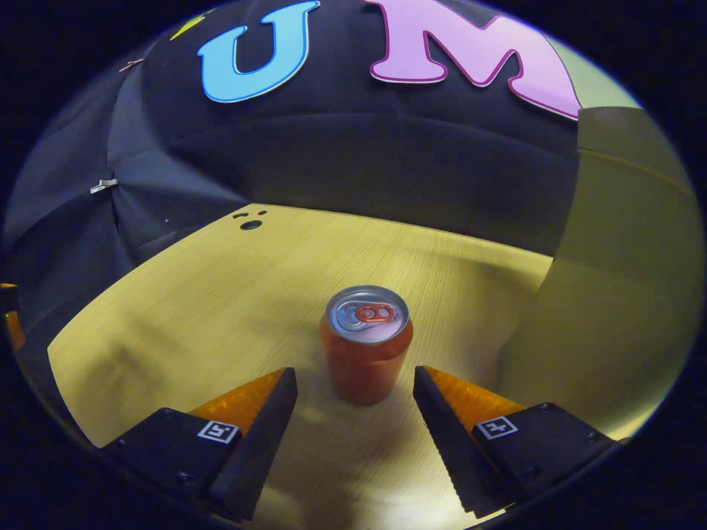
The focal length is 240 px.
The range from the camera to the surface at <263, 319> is 27.3 cm.
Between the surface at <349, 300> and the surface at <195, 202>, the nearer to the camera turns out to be the surface at <349, 300>.
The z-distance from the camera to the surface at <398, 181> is 42.1 cm.
